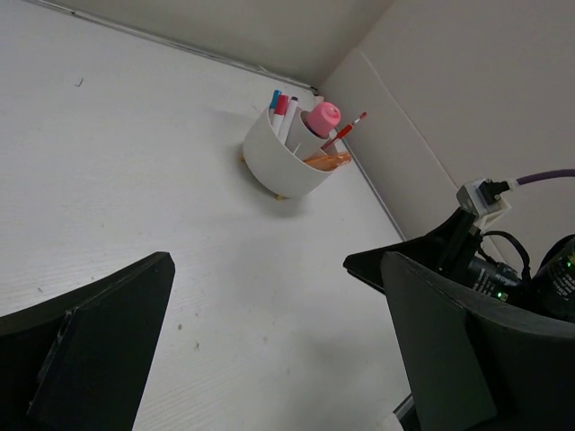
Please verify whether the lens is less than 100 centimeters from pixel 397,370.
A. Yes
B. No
A
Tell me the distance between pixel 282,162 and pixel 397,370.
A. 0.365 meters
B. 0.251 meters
A
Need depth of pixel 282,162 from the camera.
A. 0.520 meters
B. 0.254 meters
A
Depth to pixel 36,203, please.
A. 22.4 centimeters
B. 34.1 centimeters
B
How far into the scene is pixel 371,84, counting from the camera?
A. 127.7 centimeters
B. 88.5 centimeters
B
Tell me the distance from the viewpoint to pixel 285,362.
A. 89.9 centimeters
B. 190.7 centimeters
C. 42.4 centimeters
C
